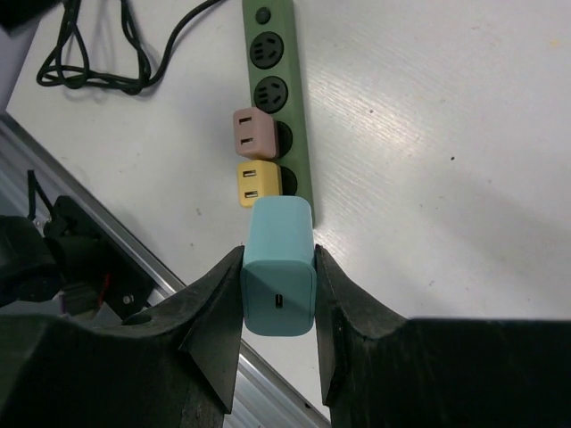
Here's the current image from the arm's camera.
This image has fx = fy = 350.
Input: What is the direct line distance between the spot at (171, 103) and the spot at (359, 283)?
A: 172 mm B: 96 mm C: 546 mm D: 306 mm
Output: D
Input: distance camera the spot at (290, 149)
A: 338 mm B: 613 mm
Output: A
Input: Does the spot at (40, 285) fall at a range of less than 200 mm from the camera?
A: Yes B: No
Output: B
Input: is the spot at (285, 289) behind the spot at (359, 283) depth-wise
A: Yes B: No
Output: B
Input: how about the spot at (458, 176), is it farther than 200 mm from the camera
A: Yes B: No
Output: A
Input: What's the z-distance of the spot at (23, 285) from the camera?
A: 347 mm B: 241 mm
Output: A
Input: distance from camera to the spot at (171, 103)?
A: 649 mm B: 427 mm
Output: B
